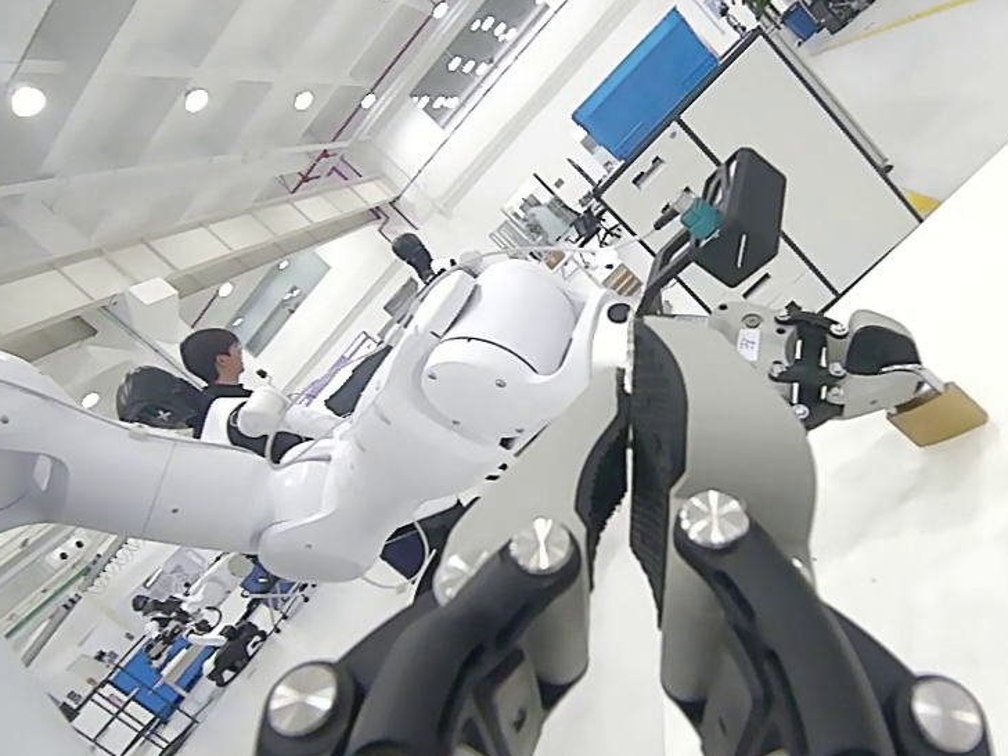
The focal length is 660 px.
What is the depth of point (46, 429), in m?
0.50
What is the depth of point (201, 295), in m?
5.87
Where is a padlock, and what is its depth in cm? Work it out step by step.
Pixel: (938, 411)
Edge pixels: (906, 437), (974, 400)
Size in the image = √((974 − 906)² + (437 − 400)²) = 77 px
Physical size ≈ 4.2 cm
Distance from the camera = focal length × physical size / size in the image = 660 × 4.2 / 77 = 36.0 cm
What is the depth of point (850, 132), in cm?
224.4
